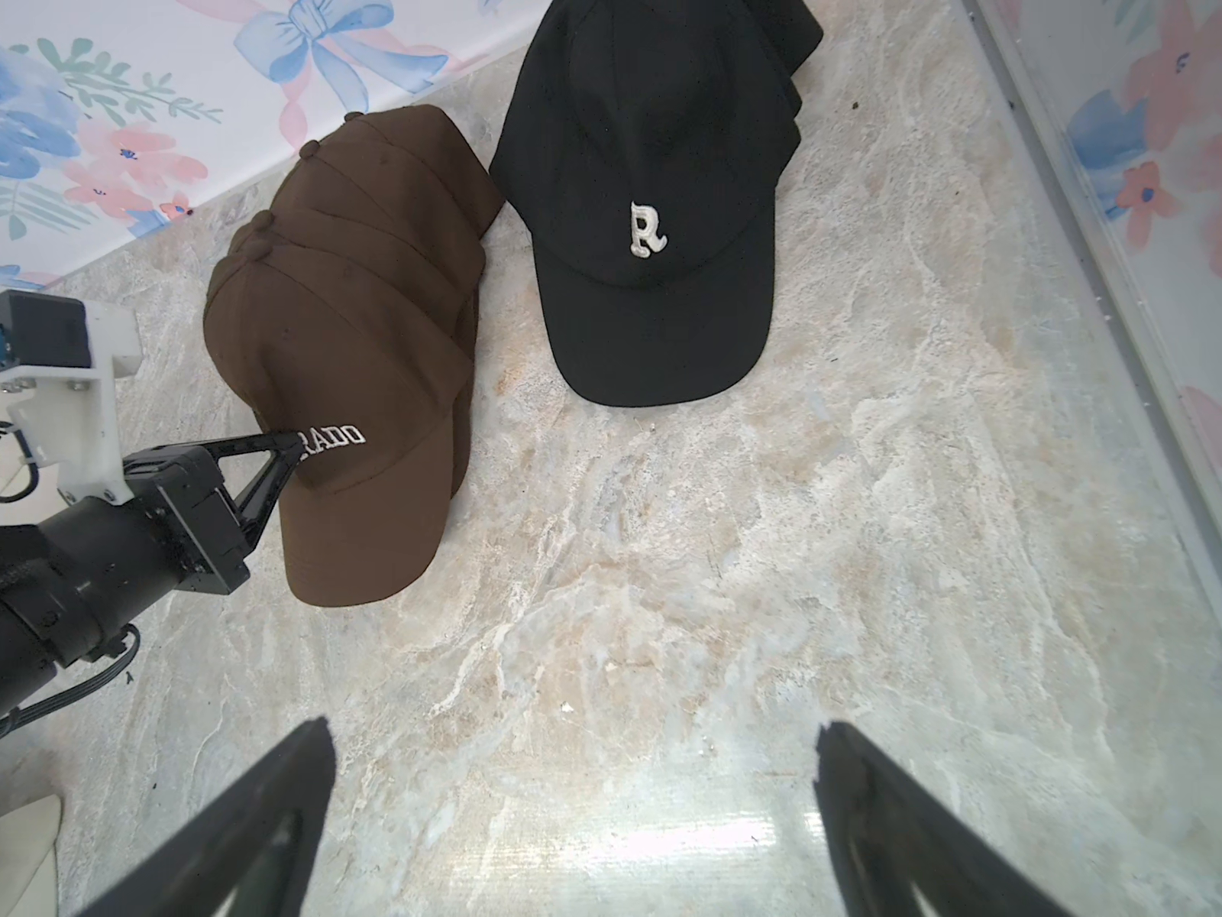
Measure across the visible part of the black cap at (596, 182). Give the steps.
Real size ~ 21.2 cm
Edges: (491, 164), (773, 214)
Size in the image = sqrt((773 - 491)**2 + (214 - 164)**2) = 286 px
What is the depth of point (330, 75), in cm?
48.9
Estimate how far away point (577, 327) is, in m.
0.387
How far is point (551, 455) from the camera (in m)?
0.402
